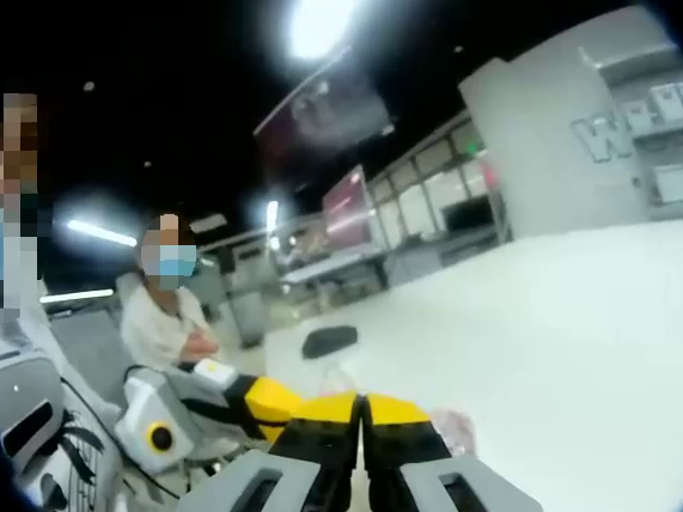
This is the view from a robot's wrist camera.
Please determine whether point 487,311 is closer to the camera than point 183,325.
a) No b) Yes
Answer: b
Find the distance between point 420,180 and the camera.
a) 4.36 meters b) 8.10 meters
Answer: a
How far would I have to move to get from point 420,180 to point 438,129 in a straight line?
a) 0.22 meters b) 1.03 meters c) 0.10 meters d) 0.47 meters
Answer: b
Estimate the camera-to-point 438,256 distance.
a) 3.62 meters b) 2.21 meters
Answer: b
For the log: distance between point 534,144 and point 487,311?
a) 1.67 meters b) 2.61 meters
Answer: b
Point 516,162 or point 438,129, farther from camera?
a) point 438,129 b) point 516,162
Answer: a
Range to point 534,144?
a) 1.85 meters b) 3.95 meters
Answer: a
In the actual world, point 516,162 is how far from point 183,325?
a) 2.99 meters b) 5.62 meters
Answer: a
